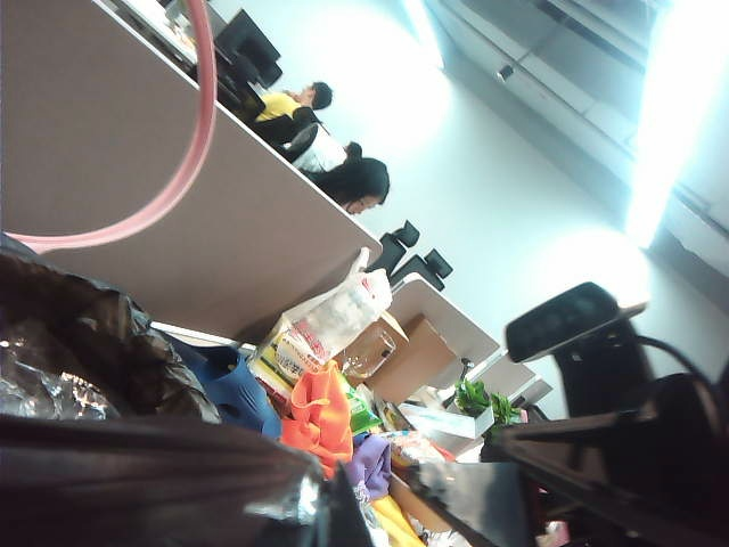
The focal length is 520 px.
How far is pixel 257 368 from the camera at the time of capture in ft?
2.886

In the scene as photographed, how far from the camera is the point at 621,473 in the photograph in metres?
0.194

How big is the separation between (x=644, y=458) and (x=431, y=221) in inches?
198.71

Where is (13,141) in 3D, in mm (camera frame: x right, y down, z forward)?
(-335, -123, 480)

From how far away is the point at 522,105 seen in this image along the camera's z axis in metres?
5.320

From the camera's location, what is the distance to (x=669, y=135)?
3.386 metres

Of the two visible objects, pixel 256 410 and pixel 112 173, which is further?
pixel 256 410

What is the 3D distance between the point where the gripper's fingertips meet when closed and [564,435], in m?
0.131

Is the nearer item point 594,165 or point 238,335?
point 238,335

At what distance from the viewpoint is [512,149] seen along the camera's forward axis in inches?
205.28

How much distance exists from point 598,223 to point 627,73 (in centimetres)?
132.2

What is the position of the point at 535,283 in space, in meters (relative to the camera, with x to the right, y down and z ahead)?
(1.510, 0.078, 4.838)

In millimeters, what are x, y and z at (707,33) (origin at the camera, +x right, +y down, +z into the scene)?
(1598, -1156, 2474)

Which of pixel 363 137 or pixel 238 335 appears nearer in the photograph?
pixel 238 335

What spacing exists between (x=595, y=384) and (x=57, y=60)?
1.614 ft

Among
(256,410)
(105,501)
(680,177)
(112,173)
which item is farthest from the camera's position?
(680,177)

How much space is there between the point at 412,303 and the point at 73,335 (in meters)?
1.115

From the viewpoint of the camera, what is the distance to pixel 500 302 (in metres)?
4.860

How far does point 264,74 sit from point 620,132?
114.60 inches

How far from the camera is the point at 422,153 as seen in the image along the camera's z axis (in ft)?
17.639

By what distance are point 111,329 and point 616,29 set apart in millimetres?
4113

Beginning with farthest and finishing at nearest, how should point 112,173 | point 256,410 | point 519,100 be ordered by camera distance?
point 519,100
point 256,410
point 112,173

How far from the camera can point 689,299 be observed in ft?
14.844

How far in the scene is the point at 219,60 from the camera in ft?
9.774

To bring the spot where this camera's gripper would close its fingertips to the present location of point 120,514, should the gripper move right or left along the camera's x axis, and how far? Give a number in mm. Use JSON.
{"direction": "left", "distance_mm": 35}

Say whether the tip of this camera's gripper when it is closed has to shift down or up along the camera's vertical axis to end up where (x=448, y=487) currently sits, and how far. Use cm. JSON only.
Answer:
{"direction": "down", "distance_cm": 5.4}

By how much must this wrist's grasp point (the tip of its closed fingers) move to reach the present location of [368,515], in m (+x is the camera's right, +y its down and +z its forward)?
(-0.001, 0.374, 0.794)
